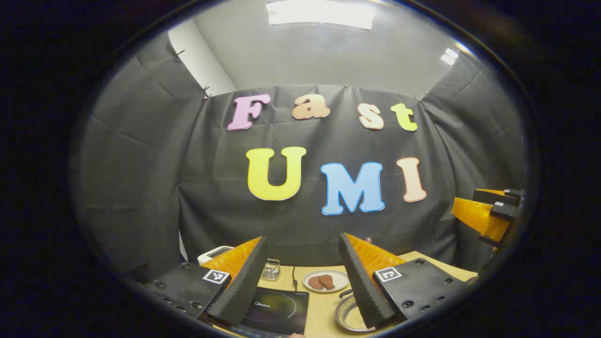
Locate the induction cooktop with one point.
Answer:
(277, 307)

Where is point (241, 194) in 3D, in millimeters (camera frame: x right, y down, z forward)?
(-334, 149, 798)

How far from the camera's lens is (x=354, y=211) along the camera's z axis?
29.85 inches

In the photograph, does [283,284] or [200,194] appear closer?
[283,284]

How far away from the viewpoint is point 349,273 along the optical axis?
0.295 ft

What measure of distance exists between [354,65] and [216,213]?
2840mm

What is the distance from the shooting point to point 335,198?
787 mm

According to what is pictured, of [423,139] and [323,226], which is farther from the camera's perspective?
[423,139]

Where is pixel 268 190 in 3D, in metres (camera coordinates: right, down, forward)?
(-0.173, 0.120, 0.802)

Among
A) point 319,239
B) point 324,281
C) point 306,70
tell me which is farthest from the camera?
point 306,70

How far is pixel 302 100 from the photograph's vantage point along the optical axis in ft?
3.230

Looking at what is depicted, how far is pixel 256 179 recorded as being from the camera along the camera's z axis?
81.9 cm

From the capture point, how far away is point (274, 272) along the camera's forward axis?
1.850ft

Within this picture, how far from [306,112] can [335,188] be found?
1.963 feet

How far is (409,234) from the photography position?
664mm

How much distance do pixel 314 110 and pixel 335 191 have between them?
62.9 centimetres

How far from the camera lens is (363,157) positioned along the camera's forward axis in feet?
2.730

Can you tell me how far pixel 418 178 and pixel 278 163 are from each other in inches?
35.92

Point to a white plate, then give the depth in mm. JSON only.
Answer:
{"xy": [326, 280], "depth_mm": 504}
